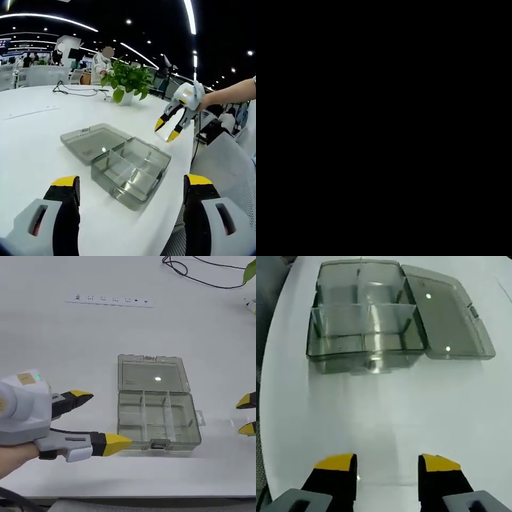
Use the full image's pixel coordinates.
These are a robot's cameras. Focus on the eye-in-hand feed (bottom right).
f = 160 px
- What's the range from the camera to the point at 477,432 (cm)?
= 19.8
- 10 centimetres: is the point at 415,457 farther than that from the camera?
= yep
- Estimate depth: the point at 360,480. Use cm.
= 16.0
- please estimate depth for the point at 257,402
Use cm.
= 16.4
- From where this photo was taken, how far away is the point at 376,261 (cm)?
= 19.2
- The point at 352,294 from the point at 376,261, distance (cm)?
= 6.6
